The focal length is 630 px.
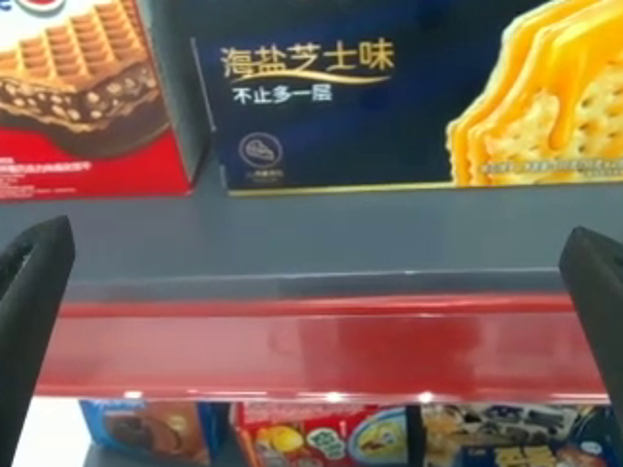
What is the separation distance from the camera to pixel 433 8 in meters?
0.202

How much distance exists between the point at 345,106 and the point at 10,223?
0.483 feet

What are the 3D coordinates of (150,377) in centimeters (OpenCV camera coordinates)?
(-6.0, 5.4, 22.9)

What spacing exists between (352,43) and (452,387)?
0.402ft

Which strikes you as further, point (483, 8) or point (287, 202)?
point (287, 202)

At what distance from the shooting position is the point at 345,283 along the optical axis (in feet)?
0.708

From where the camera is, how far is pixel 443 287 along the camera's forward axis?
0.213 metres

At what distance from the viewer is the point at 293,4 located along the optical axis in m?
0.207

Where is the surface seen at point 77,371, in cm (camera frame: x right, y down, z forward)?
(-8.9, 5.3, 23.1)

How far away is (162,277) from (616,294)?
0.155m

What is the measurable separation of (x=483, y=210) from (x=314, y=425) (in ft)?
1.166

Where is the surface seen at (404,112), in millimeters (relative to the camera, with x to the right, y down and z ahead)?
(33, -42, 226)

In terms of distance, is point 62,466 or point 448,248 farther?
point 62,466

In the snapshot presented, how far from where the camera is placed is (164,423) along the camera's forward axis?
1.856 feet

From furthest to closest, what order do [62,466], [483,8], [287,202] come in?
1. [62,466]
2. [287,202]
3. [483,8]

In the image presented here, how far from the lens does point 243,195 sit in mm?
256

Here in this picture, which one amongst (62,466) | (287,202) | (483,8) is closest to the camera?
(483,8)

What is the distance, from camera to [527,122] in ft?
0.732

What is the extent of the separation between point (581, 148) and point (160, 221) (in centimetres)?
15.7

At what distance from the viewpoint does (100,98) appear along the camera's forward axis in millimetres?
221

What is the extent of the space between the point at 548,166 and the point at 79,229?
18.1 cm

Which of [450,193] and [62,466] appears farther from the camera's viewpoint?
[62,466]

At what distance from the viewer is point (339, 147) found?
9.44 inches
